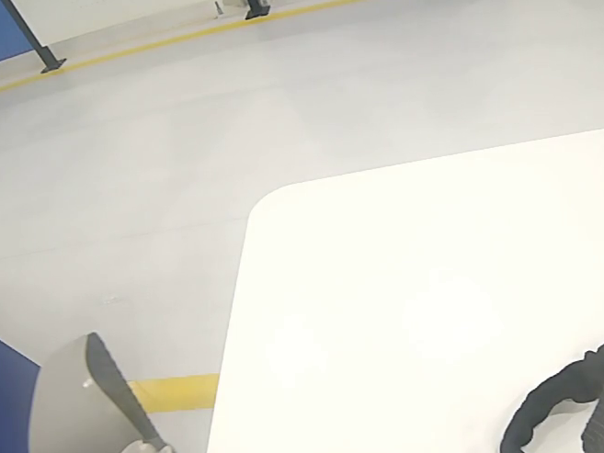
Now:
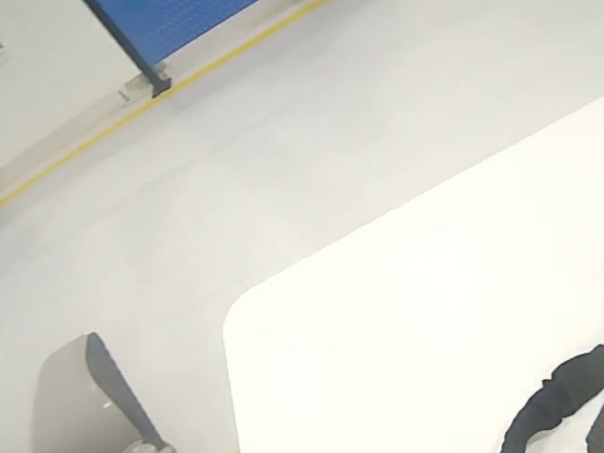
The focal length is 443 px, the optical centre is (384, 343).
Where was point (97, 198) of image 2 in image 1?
[159, 94]
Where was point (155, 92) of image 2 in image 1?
[250, 14]
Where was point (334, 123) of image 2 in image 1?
[414, 97]
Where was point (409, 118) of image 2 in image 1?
[490, 116]
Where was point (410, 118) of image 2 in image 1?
[491, 115]
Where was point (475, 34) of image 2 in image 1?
[580, 59]
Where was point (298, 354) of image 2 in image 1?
[323, 258]
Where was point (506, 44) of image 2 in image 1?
out of view
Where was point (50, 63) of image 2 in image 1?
out of view
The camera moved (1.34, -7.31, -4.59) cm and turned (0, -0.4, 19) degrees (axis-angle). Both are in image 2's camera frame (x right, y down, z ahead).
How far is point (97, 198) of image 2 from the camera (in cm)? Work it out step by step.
Match in image 1: (159, 94)
Lens distortion: too large to triangulate
Depth by eye ~ 225.0 cm
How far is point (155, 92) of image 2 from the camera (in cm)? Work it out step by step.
Match in image 1: (250, 14)
Lens distortion: too large to triangulate
Depth by eye ~ 264.4 cm
